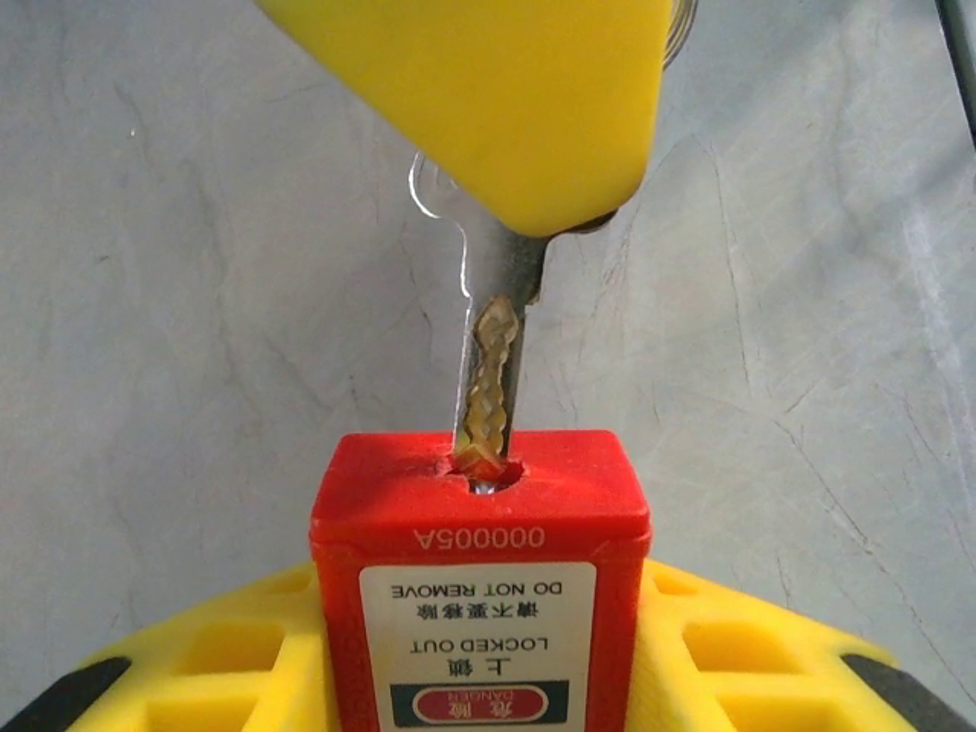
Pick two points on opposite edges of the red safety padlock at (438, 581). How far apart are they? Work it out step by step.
Real span ≈ 3.6 cm
Edge pixels: (321, 581), (639, 581)
Apparent span = 639 − 321 = 318 px
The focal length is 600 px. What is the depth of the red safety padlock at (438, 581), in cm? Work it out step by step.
Distance from the camera = focal length × real span / apparent span = 600 × 3.6 / 318 = 6.8 cm
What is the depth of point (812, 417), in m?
0.234
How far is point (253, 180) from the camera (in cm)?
35.4
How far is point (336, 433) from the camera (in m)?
0.308
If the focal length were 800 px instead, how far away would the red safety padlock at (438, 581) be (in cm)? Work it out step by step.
Distance from the camera = focal length × real span / apparent span = 800 × 3.6 / 318 = 9.1 cm
